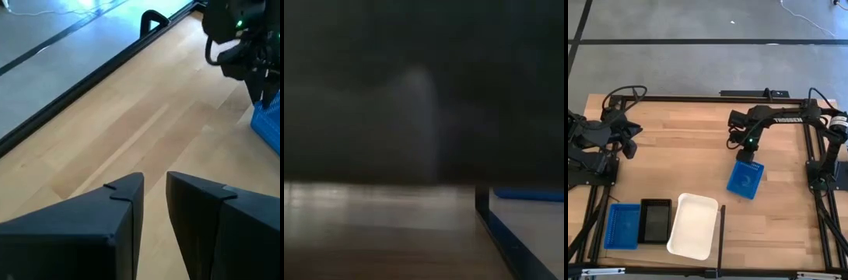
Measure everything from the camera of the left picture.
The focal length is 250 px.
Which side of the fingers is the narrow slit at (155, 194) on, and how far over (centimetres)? right: 3.2
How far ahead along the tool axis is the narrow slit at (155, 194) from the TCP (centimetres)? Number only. 26.8
